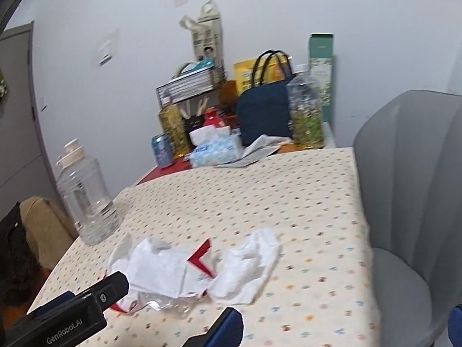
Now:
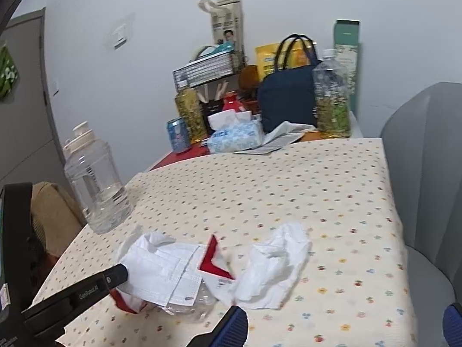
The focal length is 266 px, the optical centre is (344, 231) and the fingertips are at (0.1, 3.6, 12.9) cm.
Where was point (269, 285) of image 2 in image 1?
[242, 283]
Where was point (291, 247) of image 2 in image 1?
[263, 250]
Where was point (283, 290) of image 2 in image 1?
[255, 288]
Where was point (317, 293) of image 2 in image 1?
[285, 289]
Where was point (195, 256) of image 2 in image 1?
[181, 260]
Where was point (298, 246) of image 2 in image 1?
[270, 249]
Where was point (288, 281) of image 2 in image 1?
[260, 279]
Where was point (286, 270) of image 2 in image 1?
[258, 269]
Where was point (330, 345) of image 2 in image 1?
[296, 334]
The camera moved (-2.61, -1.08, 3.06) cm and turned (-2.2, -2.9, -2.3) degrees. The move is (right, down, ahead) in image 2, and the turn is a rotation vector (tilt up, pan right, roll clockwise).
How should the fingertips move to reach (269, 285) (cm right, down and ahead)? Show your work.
Match in image 1: (242, 283)
Lens distortion: too large to triangulate
Depth ≈ 25.6 cm
Right of the camera ≈ -7.5 cm
Down from the camera ≈ 5.4 cm
From the fingertips = (right, down, depth) − fingertips = (-7.5, 5.4, 25.6) − (0.1, 3.6, 12.9) = (-7.6, 1.8, 12.7) cm
Is that point where the fingertips would close? no
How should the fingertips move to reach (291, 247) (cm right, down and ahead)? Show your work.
Match in image 1: (263, 250)
Lens distortion: too large to triangulate
Depth ≈ 30.0 cm
Right of the camera = (x − centre x) × depth ÷ focal length = (291 − 344) × 30.0 ÷ 266 = -6.0 cm
Down from the camera = (y − centre y) × depth ÷ focal length = (247 − 231) × 30.0 ÷ 266 = 1.8 cm
From the fingertips = (right, down, depth) − fingertips = (-6.0, 1.8, 30.0) − (0.1, 3.6, 12.9) = (-6.1, -1.8, 17.1) cm
Is that point where the fingertips would close? no
